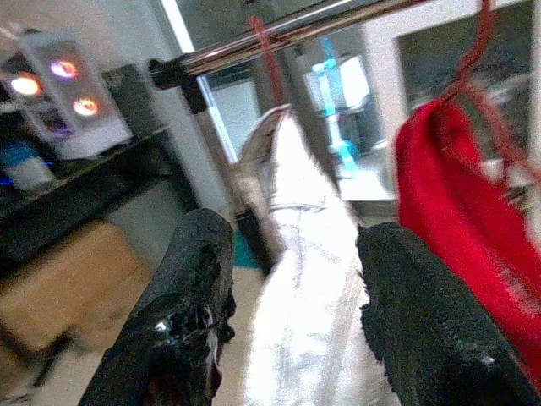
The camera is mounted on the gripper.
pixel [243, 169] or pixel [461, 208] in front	pixel [461, 208]
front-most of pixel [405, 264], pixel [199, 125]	pixel [405, 264]
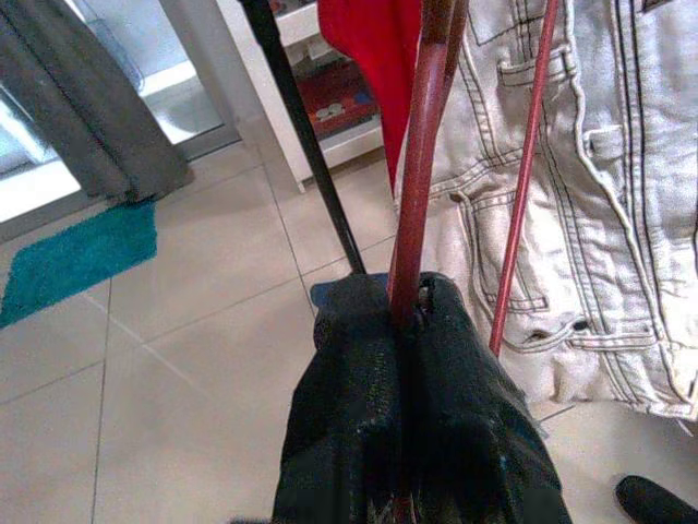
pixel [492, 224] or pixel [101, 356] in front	pixel [492, 224]
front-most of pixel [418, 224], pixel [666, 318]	pixel [418, 224]
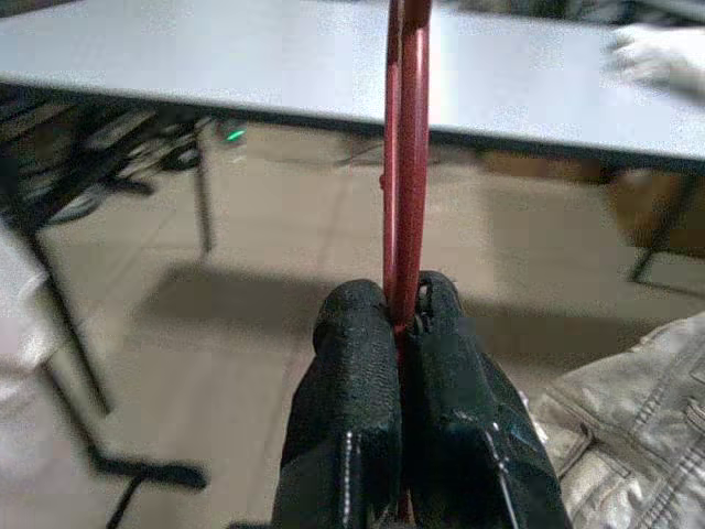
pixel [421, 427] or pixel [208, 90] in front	pixel [421, 427]
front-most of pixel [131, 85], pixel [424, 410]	pixel [424, 410]
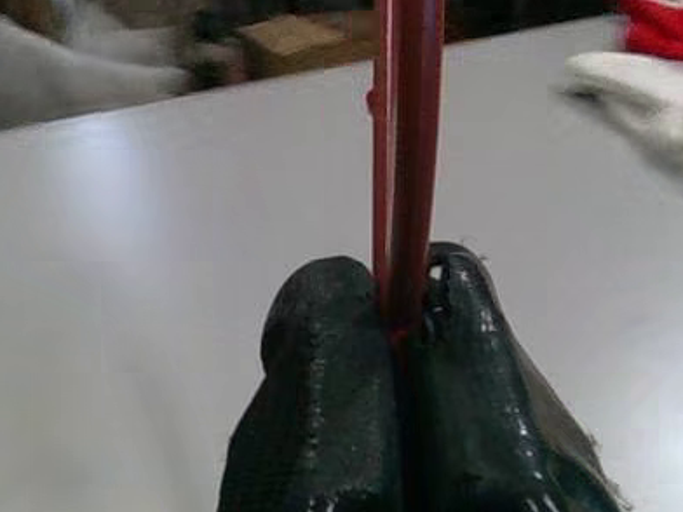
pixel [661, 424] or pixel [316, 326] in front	pixel [316, 326]
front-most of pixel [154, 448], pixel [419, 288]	pixel [419, 288]
